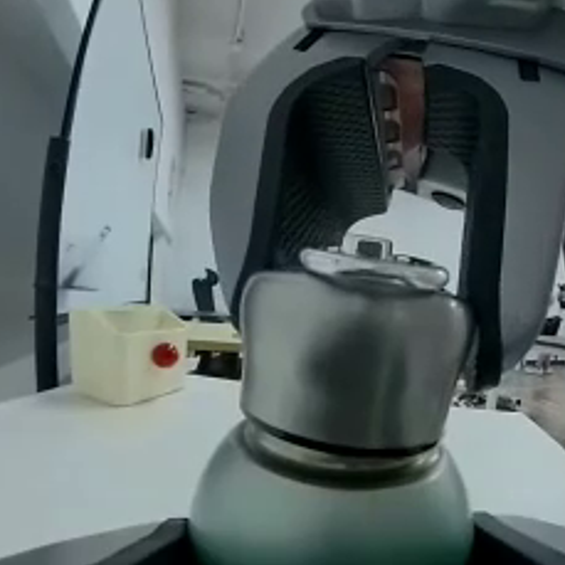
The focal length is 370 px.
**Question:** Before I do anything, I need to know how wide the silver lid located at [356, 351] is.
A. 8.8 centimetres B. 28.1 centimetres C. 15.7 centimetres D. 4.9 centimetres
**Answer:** D. 4.9 centimetres

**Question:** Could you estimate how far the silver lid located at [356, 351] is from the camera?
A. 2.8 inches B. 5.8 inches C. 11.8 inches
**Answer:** A. 2.8 inches

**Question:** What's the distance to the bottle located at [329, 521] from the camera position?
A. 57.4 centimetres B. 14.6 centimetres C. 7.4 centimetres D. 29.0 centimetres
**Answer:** C. 7.4 centimetres

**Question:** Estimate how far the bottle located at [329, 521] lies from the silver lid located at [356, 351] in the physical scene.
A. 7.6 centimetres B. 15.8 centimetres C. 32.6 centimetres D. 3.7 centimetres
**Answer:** D. 3.7 centimetres

